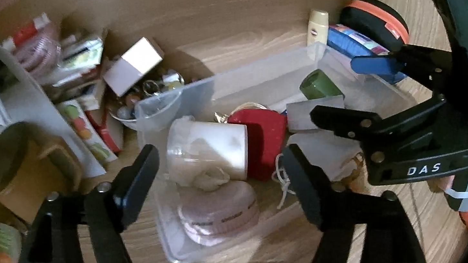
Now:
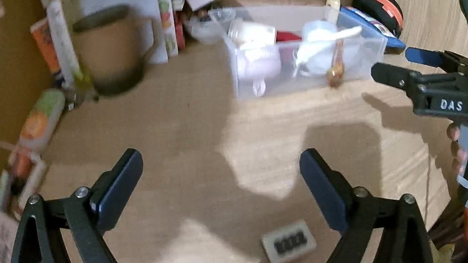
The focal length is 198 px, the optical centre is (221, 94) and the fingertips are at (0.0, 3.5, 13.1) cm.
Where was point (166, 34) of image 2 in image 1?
[90, 143]
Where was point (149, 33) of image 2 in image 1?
[65, 158]
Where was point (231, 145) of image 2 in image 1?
out of view
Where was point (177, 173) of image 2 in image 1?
out of view
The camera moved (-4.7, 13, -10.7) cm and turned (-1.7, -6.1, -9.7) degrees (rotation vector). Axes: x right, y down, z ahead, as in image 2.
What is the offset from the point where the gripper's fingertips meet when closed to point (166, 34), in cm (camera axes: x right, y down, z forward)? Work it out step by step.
Match in image 1: (90, 143)
Lens distortion: too large to triangulate
Depth by eye ≈ 31.5 cm
Right of the camera ≈ -9.2 cm
Down from the camera ≈ -10.3 cm
From the fingertips = (right, down, depth) - fingertips = (-9.2, -10.3, 31.5) - (0.0, 3.5, 13.1) = (-9.2, -13.8, 18.4) cm
If I closed now, would that point be between the fingertips? no
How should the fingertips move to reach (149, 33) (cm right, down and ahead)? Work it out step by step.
Match in image 1: (65, 158)
Lens distortion: too large to triangulate
Depth by eye ≈ 28.5 cm
Right of the camera ≈ -11.3 cm
Down from the camera ≈ -9.5 cm
From the fingertips = (right, down, depth) - fingertips = (-11.3, -9.5, 28.5) - (0.0, 3.5, 13.1) = (-11.3, -13.0, 15.4) cm
If I closed now, would that point be between the fingertips? no
